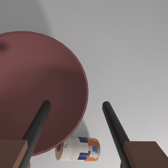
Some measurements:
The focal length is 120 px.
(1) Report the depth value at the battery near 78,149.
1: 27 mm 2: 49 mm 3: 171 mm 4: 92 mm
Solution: 3: 171 mm
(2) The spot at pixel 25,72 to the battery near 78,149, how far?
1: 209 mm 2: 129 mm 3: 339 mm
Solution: 2: 129 mm
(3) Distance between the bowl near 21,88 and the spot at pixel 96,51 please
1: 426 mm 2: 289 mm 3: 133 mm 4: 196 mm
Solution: 3: 133 mm
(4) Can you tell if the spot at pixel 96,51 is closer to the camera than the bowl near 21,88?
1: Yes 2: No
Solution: 2: No
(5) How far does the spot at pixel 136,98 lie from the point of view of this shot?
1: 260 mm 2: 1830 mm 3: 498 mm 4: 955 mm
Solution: 1: 260 mm
